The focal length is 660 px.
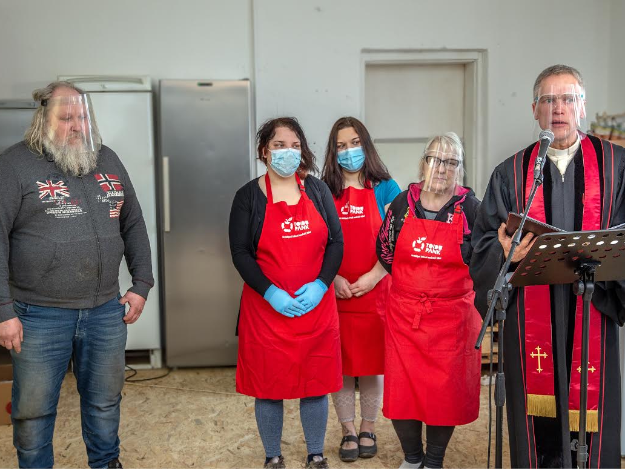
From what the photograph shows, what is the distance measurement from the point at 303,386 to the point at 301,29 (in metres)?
2.59

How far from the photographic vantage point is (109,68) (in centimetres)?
431

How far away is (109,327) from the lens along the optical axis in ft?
7.91

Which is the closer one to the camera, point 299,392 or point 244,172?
point 299,392

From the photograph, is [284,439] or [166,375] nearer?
[284,439]

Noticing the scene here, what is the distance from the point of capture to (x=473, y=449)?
117 inches

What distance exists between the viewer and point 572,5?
4.36m

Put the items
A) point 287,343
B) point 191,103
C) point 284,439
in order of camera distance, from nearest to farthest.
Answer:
1. point 287,343
2. point 284,439
3. point 191,103

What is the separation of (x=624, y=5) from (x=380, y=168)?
239cm

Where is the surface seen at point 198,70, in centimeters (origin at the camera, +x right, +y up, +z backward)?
(-75, 108, -435)

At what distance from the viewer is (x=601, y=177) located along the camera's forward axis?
199cm

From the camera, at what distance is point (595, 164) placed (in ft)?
6.58

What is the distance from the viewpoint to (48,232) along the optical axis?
7.38ft

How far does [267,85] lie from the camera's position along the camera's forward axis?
433 cm

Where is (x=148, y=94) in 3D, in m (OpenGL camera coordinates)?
(-1.02, 0.87, -4.11)

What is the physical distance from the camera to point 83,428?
2.51m

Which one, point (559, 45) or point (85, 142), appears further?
point (559, 45)

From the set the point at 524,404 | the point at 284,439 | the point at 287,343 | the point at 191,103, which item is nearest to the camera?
the point at 524,404

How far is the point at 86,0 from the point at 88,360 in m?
2.78

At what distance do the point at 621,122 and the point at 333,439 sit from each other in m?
2.60

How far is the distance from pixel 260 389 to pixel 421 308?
2.35ft

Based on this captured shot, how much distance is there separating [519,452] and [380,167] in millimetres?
1309

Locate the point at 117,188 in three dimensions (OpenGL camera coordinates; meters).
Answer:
(-0.71, 0.17, -2.42)
